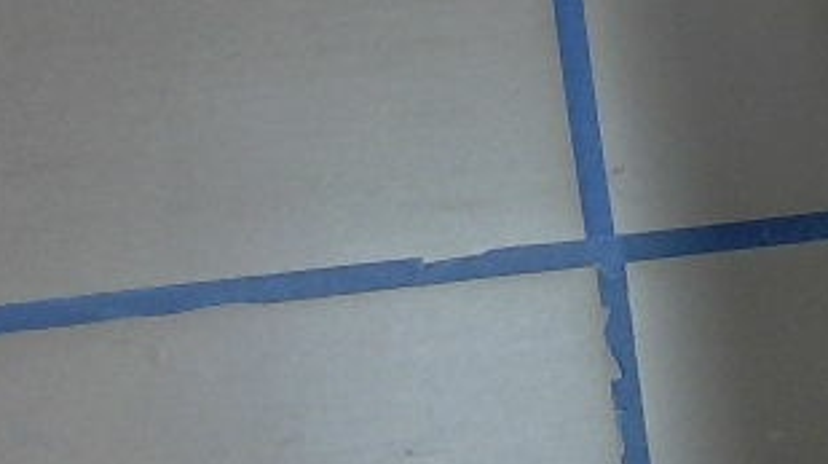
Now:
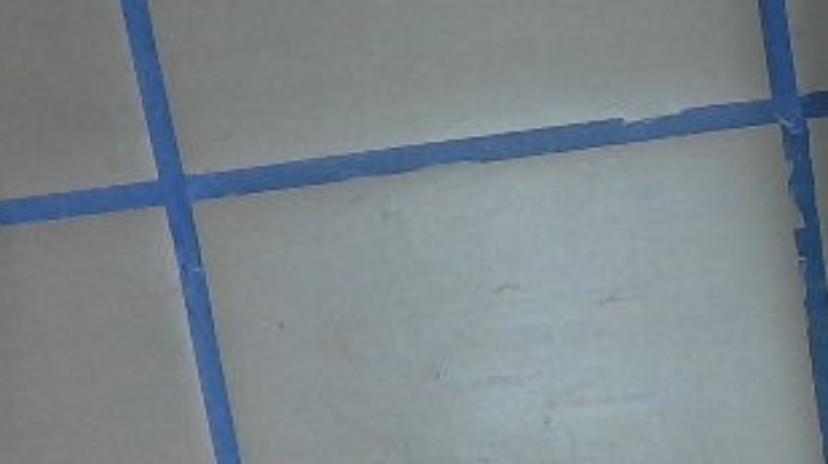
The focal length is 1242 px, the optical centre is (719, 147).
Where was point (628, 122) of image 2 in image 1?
[427, 262]
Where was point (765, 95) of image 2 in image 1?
[578, 236]
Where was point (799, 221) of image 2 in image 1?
[617, 371]
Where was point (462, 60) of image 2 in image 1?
[241, 192]
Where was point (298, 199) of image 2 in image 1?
[57, 341]
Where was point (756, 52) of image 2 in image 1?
[571, 189]
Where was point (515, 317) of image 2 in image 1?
out of view
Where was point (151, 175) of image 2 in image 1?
out of view
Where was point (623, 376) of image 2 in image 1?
out of view
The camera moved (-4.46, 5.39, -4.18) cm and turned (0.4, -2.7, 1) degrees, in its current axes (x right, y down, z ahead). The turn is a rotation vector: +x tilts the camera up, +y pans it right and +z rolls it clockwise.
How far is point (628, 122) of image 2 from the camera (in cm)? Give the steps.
Match in image 1: (427, 262)
Lens distortion: small
Without the rotation = (427, 262) rotated by (-0.4, 2.7, -1) degrees = (490, 274)
Parallax in y = 274 - 122 = 152 px
Pixels from centre = 274 - 147 = 127 px
Depth = (focal length * move down - pixels from centre * move ahead) / parallax = (1242 * 5.39 - 127 * (-4.18)) / 152 = (6694.38 - (-530.86)) / 152 = 7225.24 / 152 = 47.5 cm
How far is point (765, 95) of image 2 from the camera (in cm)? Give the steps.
Match in image 1: (578, 236)
Lens distortion: small
Without the rotation = (578, 236) rotated by (-0.4, 2.7, -1) degrees = (639, 246)
Parallax in y = 246 - 95 = 151 px
Pixels from centre = 246 - 147 = 99 px
Depth = (focal length * move down - pixels from centre * move ahead) / parallax = (1242 * 5.39 - 99 * (-4.18)) / 151 = (6694.38 - (-413.82)) / 151 = 7108.2 / 151 = 47.1 cm
